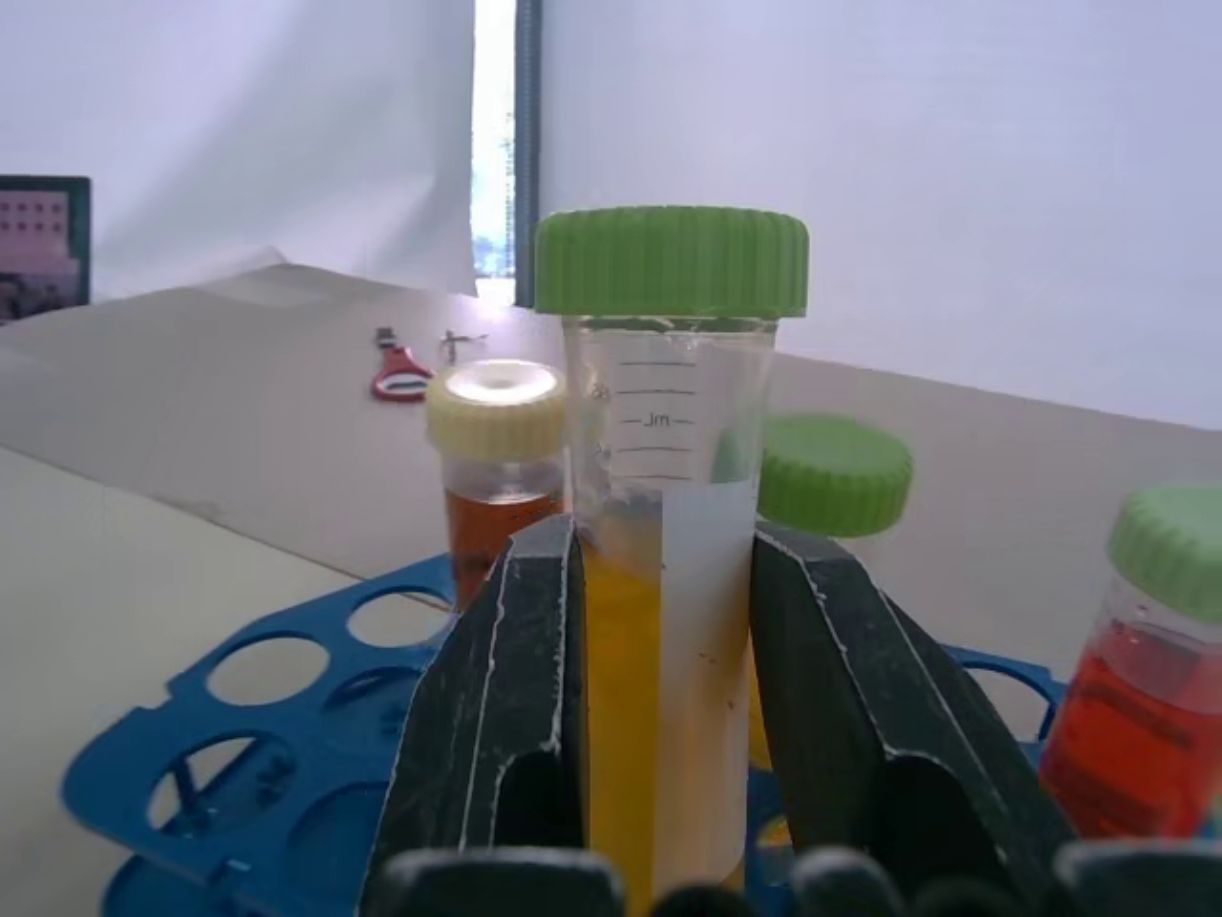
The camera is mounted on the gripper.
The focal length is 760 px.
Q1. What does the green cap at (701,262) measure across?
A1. 11 millimetres

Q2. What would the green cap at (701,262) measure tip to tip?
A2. 31 millimetres

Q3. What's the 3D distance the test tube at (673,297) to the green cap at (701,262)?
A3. 5 millimetres

